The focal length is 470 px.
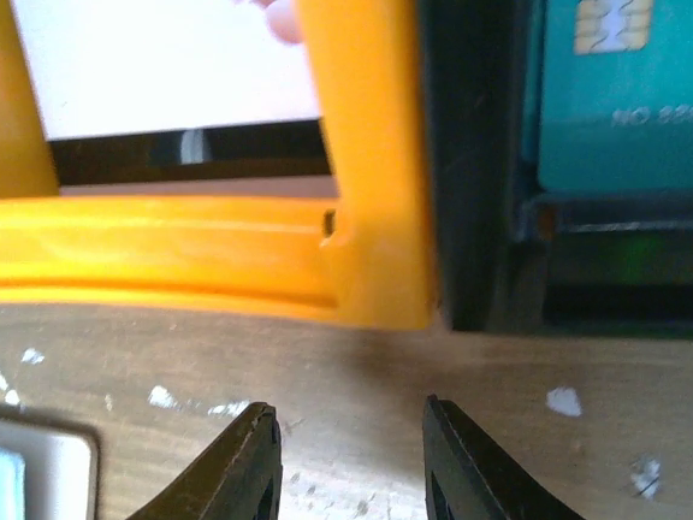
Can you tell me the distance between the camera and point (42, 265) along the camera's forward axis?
0.096 m

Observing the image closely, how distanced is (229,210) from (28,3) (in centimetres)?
8.9

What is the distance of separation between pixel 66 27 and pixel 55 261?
60mm

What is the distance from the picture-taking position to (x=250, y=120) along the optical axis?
0.105 m

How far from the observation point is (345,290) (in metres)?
0.075

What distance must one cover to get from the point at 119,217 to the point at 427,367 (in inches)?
2.88

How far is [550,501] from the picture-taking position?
0.057m

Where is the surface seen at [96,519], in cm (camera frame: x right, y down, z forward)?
(-7.5, 7.8, 13.9)

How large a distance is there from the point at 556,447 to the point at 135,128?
0.123 meters

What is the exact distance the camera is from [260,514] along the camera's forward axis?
8.4 cm

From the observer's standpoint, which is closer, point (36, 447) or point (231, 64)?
point (231, 64)

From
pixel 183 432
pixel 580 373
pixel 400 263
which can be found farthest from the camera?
pixel 183 432

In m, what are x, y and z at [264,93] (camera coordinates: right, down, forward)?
(-0.018, -0.036, 0.102)

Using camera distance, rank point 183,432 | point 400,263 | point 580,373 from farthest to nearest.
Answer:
point 183,432 → point 580,373 → point 400,263

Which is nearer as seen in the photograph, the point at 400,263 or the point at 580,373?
the point at 400,263

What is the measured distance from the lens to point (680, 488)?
95 mm

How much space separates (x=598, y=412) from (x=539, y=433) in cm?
1.3

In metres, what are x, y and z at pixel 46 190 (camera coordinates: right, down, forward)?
(-0.082, -0.019, 0.128)

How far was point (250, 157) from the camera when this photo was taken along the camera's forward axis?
0.109 metres

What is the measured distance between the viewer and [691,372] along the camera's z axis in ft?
0.312

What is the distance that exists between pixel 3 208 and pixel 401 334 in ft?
0.286

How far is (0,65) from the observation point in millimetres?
117
